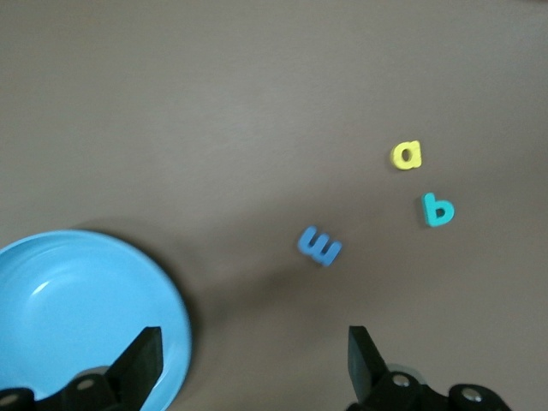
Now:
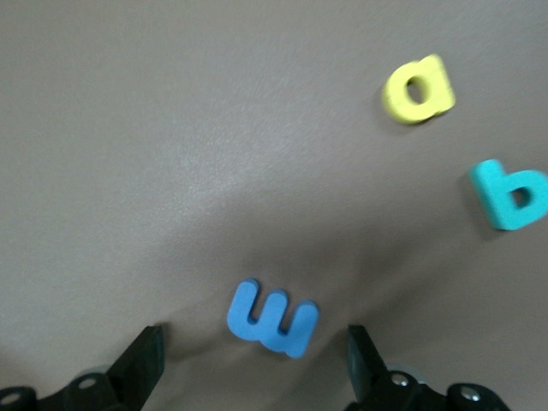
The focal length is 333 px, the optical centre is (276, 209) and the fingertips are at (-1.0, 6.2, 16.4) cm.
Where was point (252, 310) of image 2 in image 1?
[311, 240]
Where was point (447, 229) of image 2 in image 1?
[405, 220]
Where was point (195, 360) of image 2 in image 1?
[277, 260]
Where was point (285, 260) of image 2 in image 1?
[331, 220]
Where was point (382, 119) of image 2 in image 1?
[388, 164]
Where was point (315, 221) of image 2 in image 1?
[348, 205]
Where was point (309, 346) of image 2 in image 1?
[333, 262]
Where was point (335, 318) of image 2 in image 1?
[347, 251]
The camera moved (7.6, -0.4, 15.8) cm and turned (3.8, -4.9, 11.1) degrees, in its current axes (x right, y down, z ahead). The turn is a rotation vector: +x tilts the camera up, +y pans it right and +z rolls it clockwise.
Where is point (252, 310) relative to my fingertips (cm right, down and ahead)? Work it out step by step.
Same point in image 1: (311, 240)
Lens distortion: small
Corrected for the turn = (311, 240) rotated by (-3.8, 4.9, -11.1) degrees = (348, 253)
Parallax in x = 348 - 252 = 96 px
Pixels from centre = 348 - 276 = 72 px
Depth = (focal length * move right - pixels from centre * move ahead) / parallax = (333 * 7.6 - 72 * 15.8) / 96 = (2530.8 - 1137.6) / 96 = 1393.2 / 96 = 14.5 cm
Right of the camera = (x - centre x) * depth / focal length = (252 - 276) * 14.5 / 333 = -1.0 cm
Down from the camera = (y - centre y) * depth / focal length = (310 - 209) * 14.5 / 333 = 4.4 cm
From the fingertips = (right, down, depth) - fingertips = (-1.0, 4.4, 14.5) - (-1.0, 6.2, 16.4) = (0.0, -1.8, -1.9) cm
Between the fingers? no
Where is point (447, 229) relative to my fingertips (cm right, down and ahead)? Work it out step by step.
Same point in image 1: (405, 220)
Lens distortion: small
Corrected for the turn = (405, 220) rotated by (-3.8, 4.9, -11.1) degrees = (441, 214)
Parallax in y = 214 - 229 = -15 px
Pixels from centre = 214 - 209 = 5 px
Depth = (focal length * move down - pixels from centre * move ahead) / parallax = (333 * (-0.4) - 5 * 15.8) / (-15) = (-133.2 - 79) / (-15) = -212.2 / (-15) = 14.1 cm
Right of the camera = (x - centre x) * depth / focal length = (447 - 276) * 14.1 / 333 = 7.2 cm
Down from the camera = (y - centre y) * depth / focal length = (229 - 209) * 14.1 / 333 = 0.8 cm
From the fingertips = (right, down, depth) - fingertips = (7.2, 0.8, 14.1) - (-1.0, 6.2, 16.4) = (8.2, -5.4, -2.3) cm
Between the fingers? no
